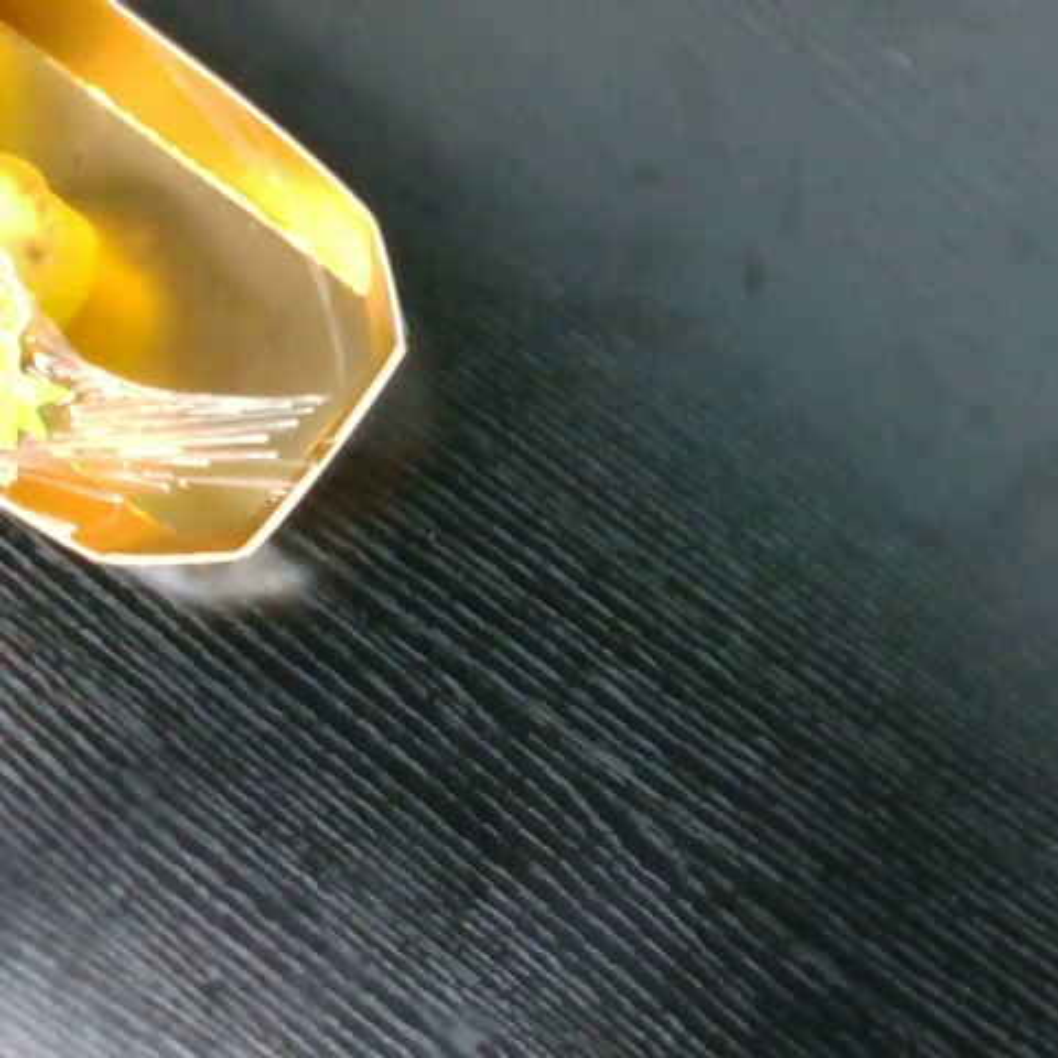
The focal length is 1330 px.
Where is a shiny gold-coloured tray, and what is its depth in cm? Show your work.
Position in the image: (203, 336)
Edge pixels: (202, 69), (202, 560)
Size in pixels = 560 − 69 = 491 px
Real size ≈ 12.0 cm
Depth = focal length × real size / size in pixels = 1330 × 12.0 / 491 = 32.5 cm
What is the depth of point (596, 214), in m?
0.358
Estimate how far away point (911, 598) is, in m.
0.356
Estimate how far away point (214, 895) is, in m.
0.326
